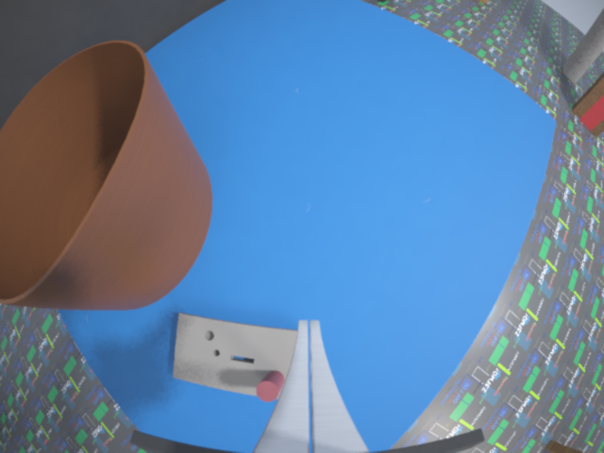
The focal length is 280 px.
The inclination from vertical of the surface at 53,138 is 3°.
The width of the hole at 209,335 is 1 centimetre.
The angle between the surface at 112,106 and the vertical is 3°.
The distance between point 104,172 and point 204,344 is 26 centimetres.
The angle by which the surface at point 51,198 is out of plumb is 3°.
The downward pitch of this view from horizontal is 72°.
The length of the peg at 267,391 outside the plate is 4 centimetres.
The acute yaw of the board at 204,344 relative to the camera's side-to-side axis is 5°.
